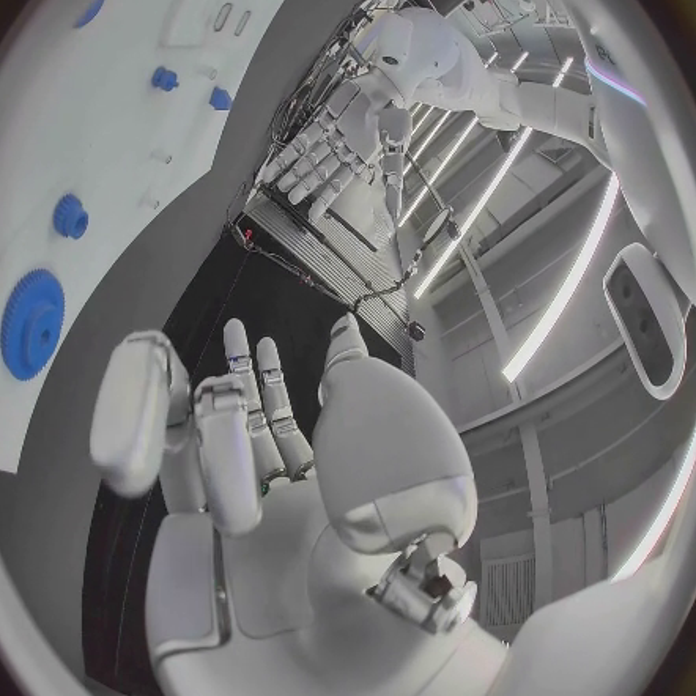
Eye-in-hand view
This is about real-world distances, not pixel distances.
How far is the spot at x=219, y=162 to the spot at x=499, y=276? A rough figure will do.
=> 3.9 metres.
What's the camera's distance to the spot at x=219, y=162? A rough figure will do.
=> 0.3 metres.
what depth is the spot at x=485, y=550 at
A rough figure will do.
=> 1.7 metres.
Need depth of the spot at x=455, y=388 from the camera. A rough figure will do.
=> 2.8 metres.
